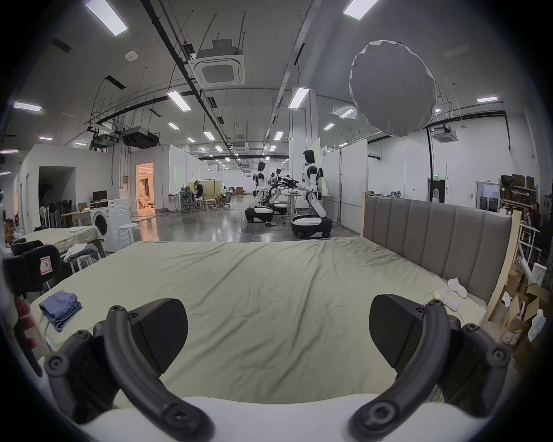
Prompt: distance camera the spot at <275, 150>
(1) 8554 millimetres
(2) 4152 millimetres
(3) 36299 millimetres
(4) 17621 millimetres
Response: (1) 8554 millimetres

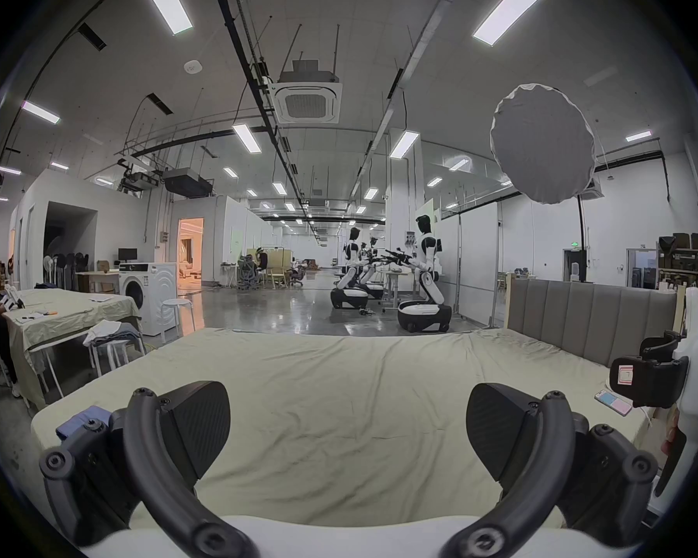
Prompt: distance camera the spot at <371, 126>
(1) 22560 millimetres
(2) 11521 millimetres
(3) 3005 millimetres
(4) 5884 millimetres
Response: (4) 5884 millimetres

